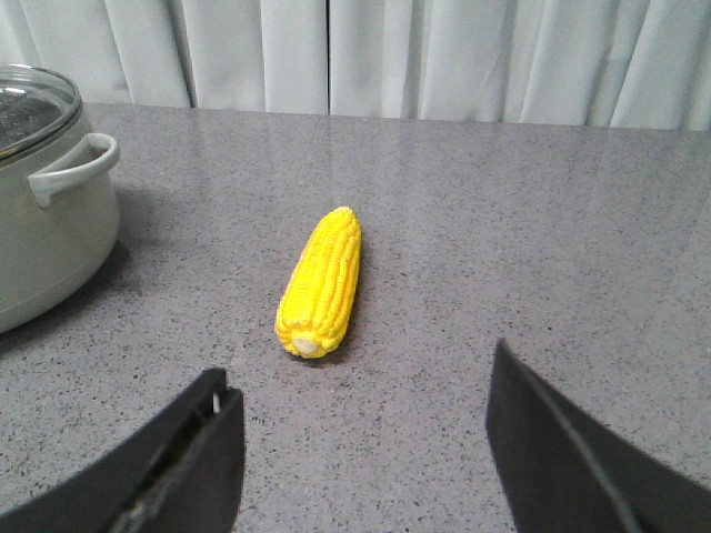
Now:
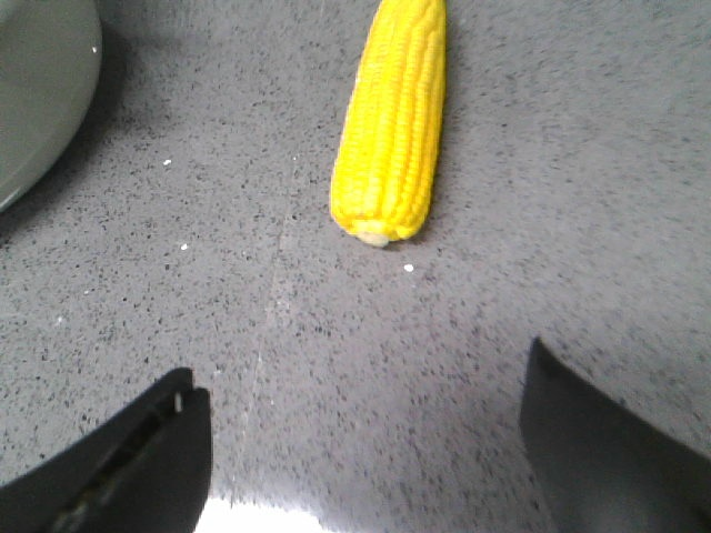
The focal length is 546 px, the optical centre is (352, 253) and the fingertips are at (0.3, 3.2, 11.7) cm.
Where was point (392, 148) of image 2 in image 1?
[322, 286]
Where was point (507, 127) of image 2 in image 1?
[401, 300]
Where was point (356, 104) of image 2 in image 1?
[299, 266]
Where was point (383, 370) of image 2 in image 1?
[305, 446]
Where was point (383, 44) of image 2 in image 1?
[320, 237]
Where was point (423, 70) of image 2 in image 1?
[345, 252]
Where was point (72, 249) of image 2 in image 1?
[56, 363]
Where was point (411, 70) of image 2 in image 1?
[337, 250]
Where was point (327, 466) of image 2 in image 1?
[252, 517]
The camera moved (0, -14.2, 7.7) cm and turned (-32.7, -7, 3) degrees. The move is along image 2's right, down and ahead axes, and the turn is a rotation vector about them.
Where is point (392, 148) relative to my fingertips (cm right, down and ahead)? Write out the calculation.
In image 1: (322, 286)
Lens distortion: small
Corrected for the turn = (322, 286) rotated by (32.7, 7, -3) degrees = (384, -53)
Parallax in y = -53 − 148 = -201 px
Pixels from centre = -53 − 253 = -306 px
Depth = (focal length × move down − pixels from centre × move ahead) / parallax = (546 × (-14.2) − (-306) × 7.7) / (-201) = (-7753.2 − (-2356.2)) / (-201) = -5397 / (-201) = 26.9 cm
Right of the camera = (x − centre x) × depth / focal length = (392 − 352) × 26.9 / 546 = 2.0 cm
Down from the camera = (y − centre y) × depth / focal length = (148 − 253) × 26.9 / 546 = -5.2 cm
From the fingertips = (right, down, depth) − fingertips = (2.0, -5.2, 26.9) − (0.3, 3.2, 11.7) = (1.7, -8.4, 15.2) cm
Is that point where the fingertips would close? no
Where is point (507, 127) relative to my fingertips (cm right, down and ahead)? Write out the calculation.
In image 1: (401, 300)
Lens distortion: small
Corrected for the turn = (401, 300) rotated by (32.7, 7, -3) degrees = (476, -43)
Parallax in y = -43 − 127 = -170 px
Pixels from centre = -43 − 253 = -296 px
Depth = (focal length × move down − pixels from centre × move ahead) / parallax = (546 × (-14.2) − (-296) × 7.7) / (-170) = (-7753.2 − (-2279.2)) / (-170) = -5474 / (-170) = 32.2 cm
Right of the camera = (x − centre x) × depth / focal length = (507 − 352) × 32.2 / 546 = 9.1 cm
Down from the camera = (y − centre y) × depth / focal length = (127 − 253) × 32.2 / 546 = -7.4 cm
From the fingertips = (right, down, depth) − fingertips = (9.1, -7.4, 32.2) − (0.3, 3.2, 11.7) = (8.8, -10.6, 20.5) cm
Is that point where the fingertips would close? no
